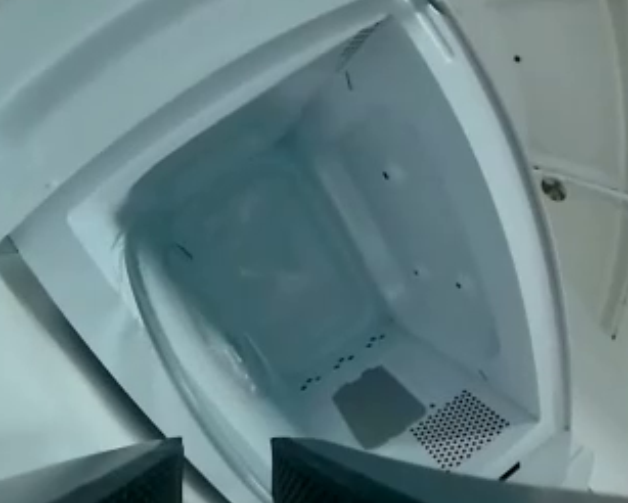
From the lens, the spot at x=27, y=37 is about 44 mm away.
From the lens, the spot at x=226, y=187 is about 347 mm away.
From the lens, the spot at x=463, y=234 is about 203 mm away.
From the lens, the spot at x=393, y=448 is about 241 mm away.
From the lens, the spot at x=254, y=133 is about 310 mm away.
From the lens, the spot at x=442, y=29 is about 139 mm away.
